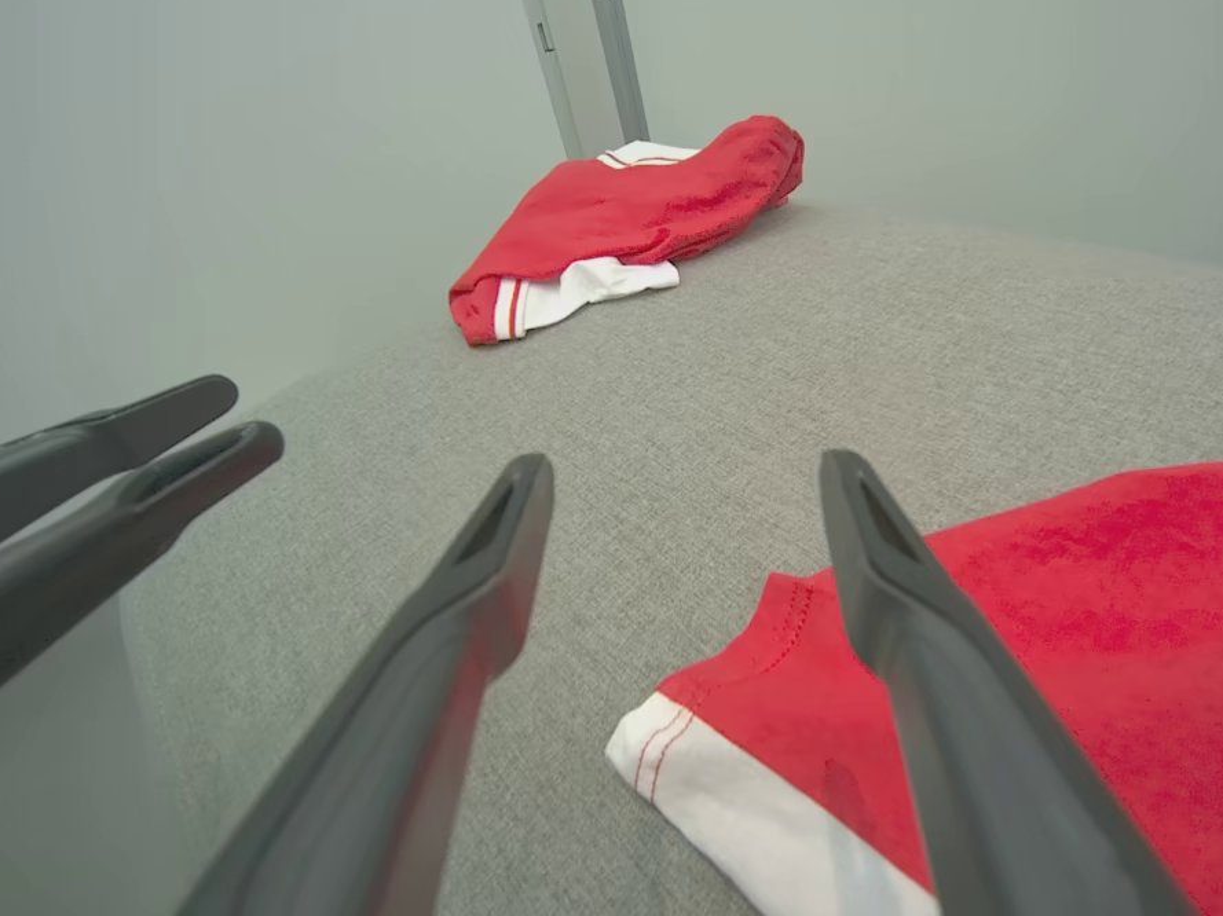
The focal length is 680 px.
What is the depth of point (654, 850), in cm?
16.5
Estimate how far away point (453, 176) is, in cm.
82.6
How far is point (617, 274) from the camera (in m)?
0.39
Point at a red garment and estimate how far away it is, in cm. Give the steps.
Pixel: (644, 216)
Opposite edges: (454, 284), (800, 136)
Size in pixels = sqrt((800 - 454)^2 + (284 - 136)^2) = 376 px
Physical size ≈ 23.2 cm
Distance from the camera = focal length * physical size / size in pixels = 680 * 23.2 / 376 = 42.0 cm
